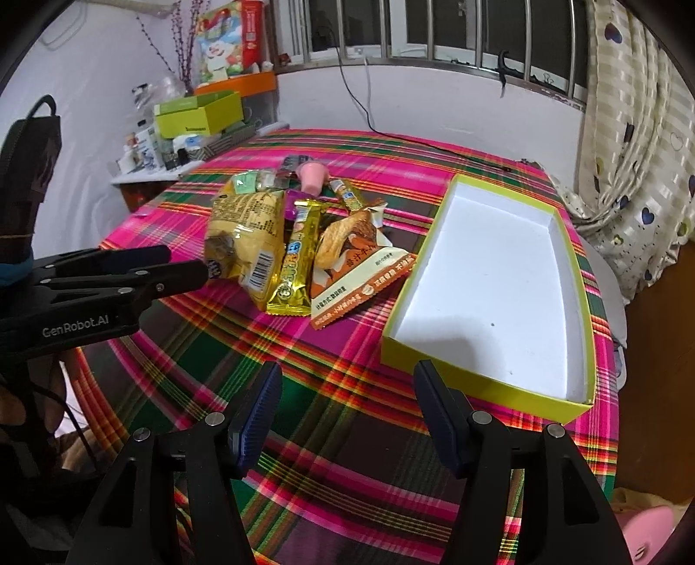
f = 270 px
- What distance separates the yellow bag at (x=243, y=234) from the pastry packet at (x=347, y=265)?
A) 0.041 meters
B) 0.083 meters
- B
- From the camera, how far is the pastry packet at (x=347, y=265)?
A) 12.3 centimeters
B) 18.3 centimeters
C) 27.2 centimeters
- B
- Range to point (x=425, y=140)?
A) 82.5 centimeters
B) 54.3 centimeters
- B
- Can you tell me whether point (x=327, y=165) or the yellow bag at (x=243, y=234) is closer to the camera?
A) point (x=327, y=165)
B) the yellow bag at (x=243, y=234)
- B
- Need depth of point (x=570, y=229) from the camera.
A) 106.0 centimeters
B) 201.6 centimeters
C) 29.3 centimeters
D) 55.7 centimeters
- C
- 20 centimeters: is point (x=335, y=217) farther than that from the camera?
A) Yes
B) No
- A
